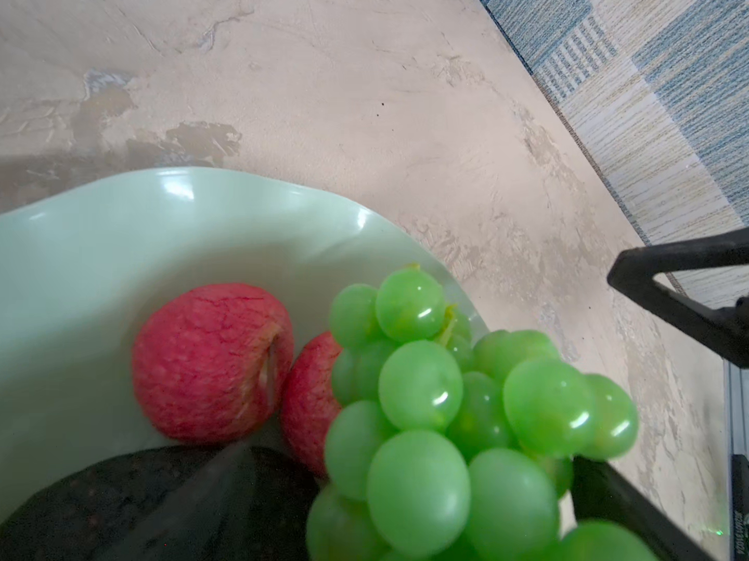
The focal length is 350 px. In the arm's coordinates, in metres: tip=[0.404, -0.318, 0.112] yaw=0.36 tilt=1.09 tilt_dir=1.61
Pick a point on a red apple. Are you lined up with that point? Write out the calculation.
Red apple: pixel (211, 359)
Where the gripper would land, going straight down: (332, 474)
Error right in the image ≈ -0.050 m
Error up in the image ≈ 0.031 m
Image right, in the arm's axes = (cos(yaw), sin(yaw)) = (cos(0.36), sin(0.36)) = (0.936, 0.352)
Image up, in the arm's axes = (-sin(yaw), cos(yaw)) = (-0.352, 0.936)
Move = error right × image right + error up × image up = -0.050 × (0.936, 0.352) + 0.031 × (-0.352, 0.936) = (-0.058, 0.011) m
New position = tip + move = (0.404, -0.318) + (-0.058, 0.011) = (0.346, -0.307) m
Length of the move = √((-0.058)² + 0.011²) = 0.059 m
Lined up (within 0.02 m)? 0.059 ≥ 0.02, so no
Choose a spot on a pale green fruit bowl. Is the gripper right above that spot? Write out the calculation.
Pale green fruit bowl: pixel (49, 281)
Where the gripper would land, going straight down: (332, 474)
Error right in the image ≈ -0.100 m
Error up in the image ≈ 0.048 m
Image right, in the arm's axes = (cos(yaw), sin(yaw)) = (cos(0.36), sin(0.36)) = (0.936, 0.352)
Image up, in the arm's axes = (-sin(yaw), cos(yaw)) = (-0.352, 0.936)
Move = error right × image right + error up × image up = -0.100 × (0.936, 0.352) + 0.048 × (-0.352, 0.936) = (-0.110, 0.010) m
New position = tip + move = (0.404, -0.318) + (-0.110, 0.010) = (0.294, -0.308) m
Length of the move = √((-0.110)² + 0.010²) = 0.110 m
Lined up (within 0.02 m)? 0.110 ≥ 0.02, so no
